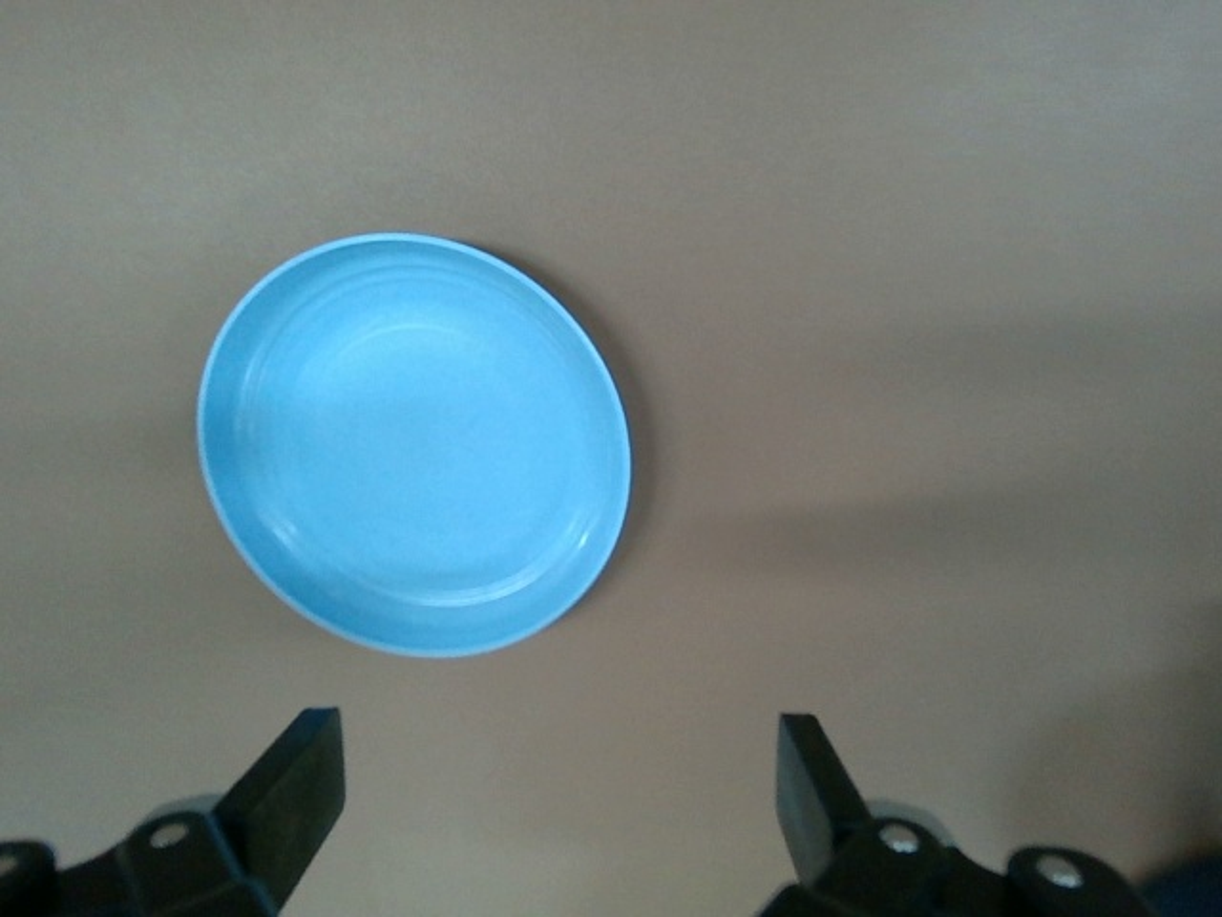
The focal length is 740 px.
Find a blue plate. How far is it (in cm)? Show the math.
Location: (413, 430)
Edge pixels: (199, 444), (627, 444)
Apparent span = 627 - 199 = 428 px
Physical span ≈ 19.7 cm
Distance from the camera = focal length · physical span / apparent span = 740 · 19.7 / 428 = 34.1 cm
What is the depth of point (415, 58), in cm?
30.6
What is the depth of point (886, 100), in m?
0.299
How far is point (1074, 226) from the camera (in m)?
0.308
